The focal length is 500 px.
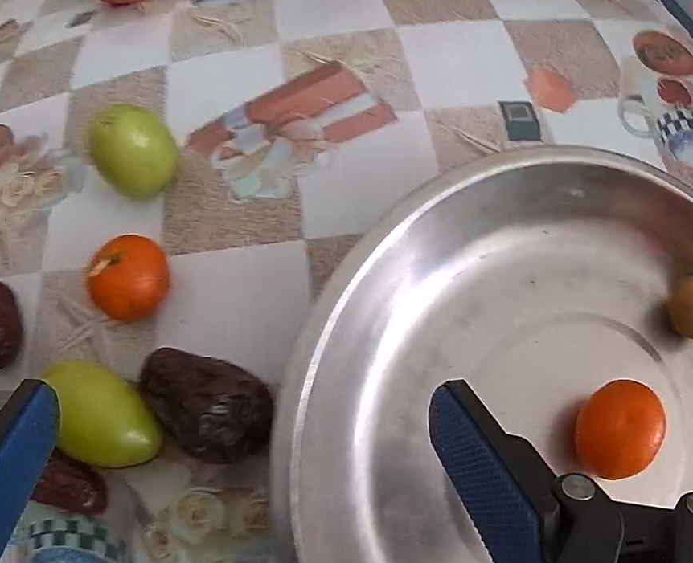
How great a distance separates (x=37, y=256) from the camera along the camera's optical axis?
0.215 m

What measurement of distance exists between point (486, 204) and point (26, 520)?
236 mm

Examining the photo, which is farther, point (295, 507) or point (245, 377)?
point (245, 377)

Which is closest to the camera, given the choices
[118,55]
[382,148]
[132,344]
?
[132,344]

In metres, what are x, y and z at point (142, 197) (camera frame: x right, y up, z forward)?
(-0.094, 0.039, 0.213)

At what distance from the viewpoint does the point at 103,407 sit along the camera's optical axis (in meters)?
0.155

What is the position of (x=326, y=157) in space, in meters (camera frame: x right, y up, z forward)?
(-0.008, 0.059, 0.229)

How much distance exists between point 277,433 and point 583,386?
12.6cm

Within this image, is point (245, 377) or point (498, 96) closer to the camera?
point (245, 377)

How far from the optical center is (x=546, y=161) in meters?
0.189

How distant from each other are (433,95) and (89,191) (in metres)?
0.186

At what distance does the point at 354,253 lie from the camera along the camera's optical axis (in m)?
0.175

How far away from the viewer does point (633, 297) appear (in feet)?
0.651

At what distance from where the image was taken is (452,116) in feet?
0.770

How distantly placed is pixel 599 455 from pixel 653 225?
10.6 cm

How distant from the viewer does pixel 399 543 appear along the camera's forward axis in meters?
0.164

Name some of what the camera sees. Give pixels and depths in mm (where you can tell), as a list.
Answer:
- small brown fruit [692,306]
- steel plate [500,260]: 204 mm
- dark fruit [207,405]: 155 mm
- green fruit [106,425]: 154 mm

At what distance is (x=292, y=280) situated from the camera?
0.208 meters
